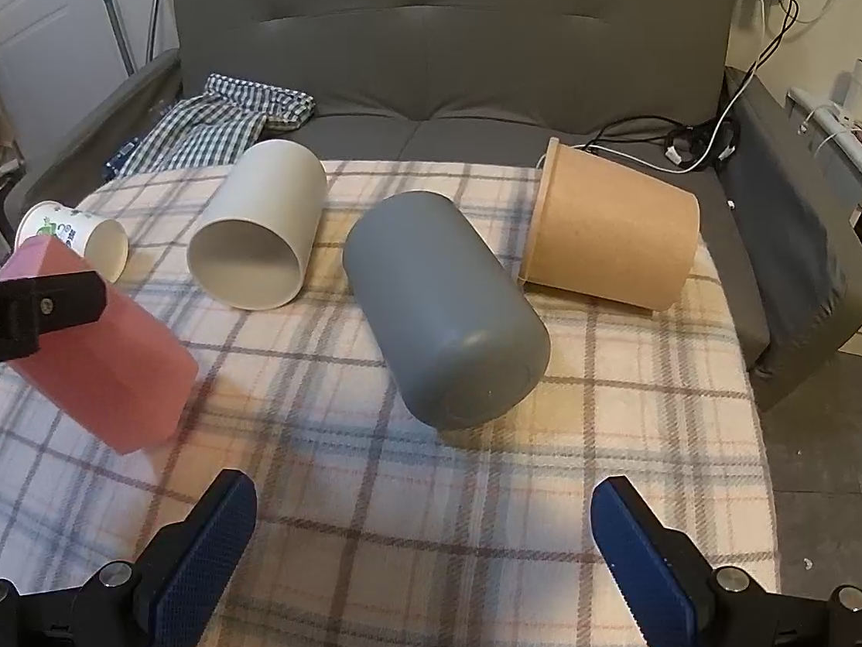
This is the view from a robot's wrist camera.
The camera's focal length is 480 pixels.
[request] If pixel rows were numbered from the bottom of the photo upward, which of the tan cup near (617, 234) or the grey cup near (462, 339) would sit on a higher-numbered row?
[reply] the tan cup
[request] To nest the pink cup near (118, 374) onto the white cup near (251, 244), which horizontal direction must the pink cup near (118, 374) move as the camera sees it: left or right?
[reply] right
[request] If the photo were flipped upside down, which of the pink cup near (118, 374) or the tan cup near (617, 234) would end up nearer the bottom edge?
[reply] the tan cup
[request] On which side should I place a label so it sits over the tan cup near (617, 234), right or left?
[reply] right
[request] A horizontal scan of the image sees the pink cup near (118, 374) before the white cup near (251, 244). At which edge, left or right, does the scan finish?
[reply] right
